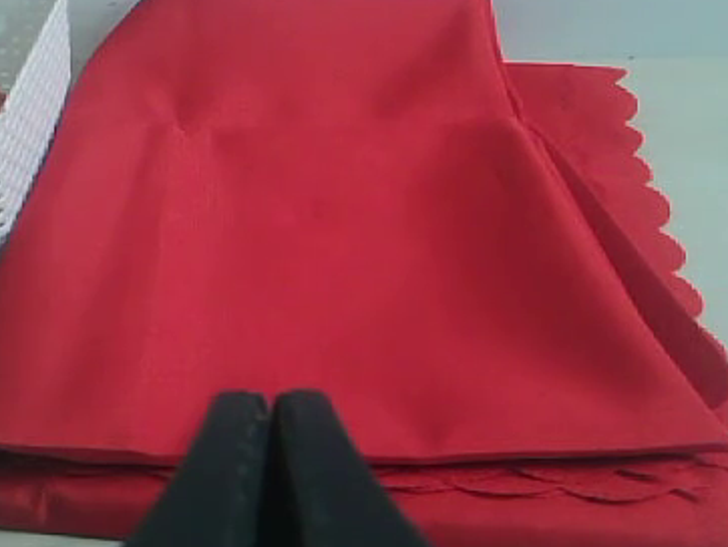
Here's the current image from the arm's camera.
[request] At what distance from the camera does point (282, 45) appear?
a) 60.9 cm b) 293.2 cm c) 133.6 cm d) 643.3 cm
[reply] a) 60.9 cm
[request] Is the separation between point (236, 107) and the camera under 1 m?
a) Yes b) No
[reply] a) Yes
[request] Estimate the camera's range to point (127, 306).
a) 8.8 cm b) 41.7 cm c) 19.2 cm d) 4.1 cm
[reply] b) 41.7 cm
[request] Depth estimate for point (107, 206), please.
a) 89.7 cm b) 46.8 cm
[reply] b) 46.8 cm
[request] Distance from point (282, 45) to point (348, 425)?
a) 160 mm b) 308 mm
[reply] b) 308 mm
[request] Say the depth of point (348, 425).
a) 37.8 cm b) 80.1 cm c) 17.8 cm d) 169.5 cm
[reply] a) 37.8 cm
